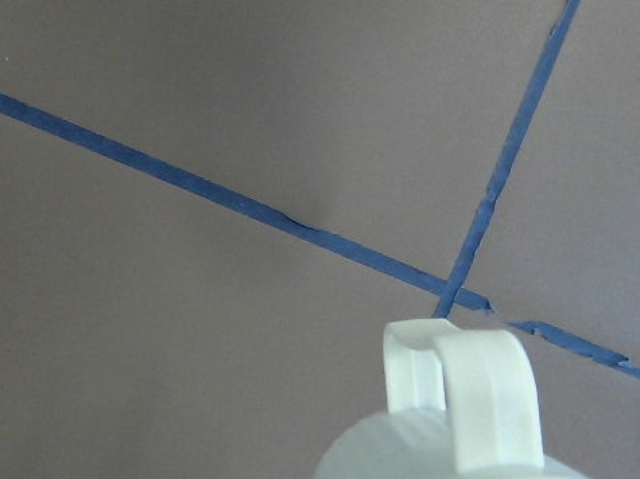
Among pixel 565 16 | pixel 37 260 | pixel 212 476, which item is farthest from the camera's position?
pixel 565 16

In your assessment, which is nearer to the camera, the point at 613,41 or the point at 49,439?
the point at 49,439

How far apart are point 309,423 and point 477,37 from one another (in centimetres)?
24.5

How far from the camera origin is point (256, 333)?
35.8 centimetres

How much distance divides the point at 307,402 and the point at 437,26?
0.230 meters

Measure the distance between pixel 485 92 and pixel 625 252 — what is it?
0.132 m

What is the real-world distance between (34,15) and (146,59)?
0.062 m

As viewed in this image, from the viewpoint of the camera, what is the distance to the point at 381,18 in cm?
36.3

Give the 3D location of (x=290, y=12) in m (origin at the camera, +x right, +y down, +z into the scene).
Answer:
(-0.017, -0.126, 0.354)

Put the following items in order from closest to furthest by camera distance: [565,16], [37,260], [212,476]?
[37,260] → [212,476] → [565,16]

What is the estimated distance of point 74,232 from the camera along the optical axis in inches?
13.33

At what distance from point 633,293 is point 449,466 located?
300mm

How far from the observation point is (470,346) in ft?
0.497

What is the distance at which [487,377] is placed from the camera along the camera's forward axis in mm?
145

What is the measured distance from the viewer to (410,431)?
0.588 feet

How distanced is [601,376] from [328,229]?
0.195 metres

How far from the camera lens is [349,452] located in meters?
0.190

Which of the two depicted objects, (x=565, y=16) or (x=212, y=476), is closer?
(x=212, y=476)

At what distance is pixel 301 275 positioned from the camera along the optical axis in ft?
1.186

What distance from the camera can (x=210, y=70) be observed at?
0.348m

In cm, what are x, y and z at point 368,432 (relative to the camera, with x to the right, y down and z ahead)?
(1.5, 6.1, 19.7)

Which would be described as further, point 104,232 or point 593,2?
point 593,2

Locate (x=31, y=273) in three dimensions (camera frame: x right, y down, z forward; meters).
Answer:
(-0.159, 0.019, 0.335)
